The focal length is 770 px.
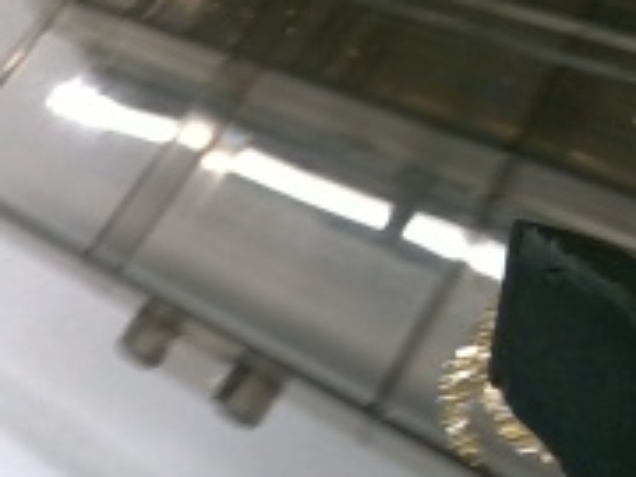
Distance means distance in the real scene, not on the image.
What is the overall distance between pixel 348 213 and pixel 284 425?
2.97 inches

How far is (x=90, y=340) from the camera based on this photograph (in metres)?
0.25

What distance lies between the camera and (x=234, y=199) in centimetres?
27.4

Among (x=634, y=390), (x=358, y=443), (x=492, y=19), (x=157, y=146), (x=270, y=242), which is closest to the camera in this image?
(x=634, y=390)

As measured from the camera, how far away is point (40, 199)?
281mm

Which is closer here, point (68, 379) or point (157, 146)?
point (68, 379)

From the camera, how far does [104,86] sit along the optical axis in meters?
0.30

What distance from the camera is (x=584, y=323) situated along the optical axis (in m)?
0.09

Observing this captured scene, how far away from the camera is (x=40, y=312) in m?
0.26

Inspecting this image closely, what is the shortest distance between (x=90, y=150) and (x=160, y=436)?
0.12m

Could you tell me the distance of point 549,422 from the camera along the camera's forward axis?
9.7 cm

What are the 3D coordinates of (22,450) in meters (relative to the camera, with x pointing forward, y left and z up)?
(0.234, 0.094, -0.068)

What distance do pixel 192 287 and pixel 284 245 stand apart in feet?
0.11

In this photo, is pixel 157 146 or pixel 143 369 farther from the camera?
pixel 157 146

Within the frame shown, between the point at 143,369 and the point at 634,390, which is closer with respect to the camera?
the point at 634,390

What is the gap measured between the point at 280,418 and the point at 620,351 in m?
0.16

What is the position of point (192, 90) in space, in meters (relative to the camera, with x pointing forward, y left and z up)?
(0.254, 0.042, 0.050)

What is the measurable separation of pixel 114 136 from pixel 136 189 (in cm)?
2.9

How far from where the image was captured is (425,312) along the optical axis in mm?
249

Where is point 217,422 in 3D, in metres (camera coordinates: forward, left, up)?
(0.236, 0.031, -0.056)

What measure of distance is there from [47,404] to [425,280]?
0.419 ft

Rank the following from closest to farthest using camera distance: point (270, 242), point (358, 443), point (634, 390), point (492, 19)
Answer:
point (634, 390) < point (492, 19) < point (358, 443) < point (270, 242)

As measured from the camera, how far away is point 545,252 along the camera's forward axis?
0.10 m
